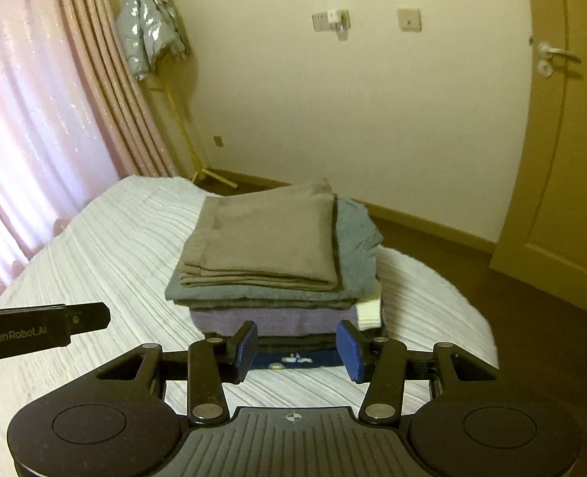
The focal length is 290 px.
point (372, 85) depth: 112.7 cm
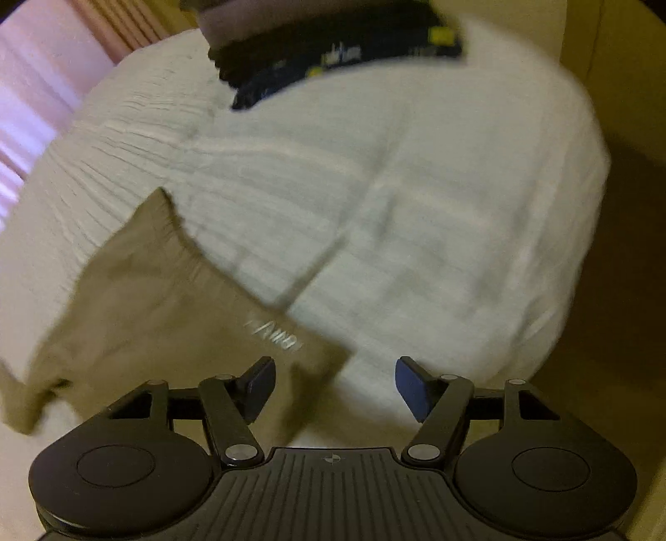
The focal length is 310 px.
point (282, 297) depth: 21.8 cm
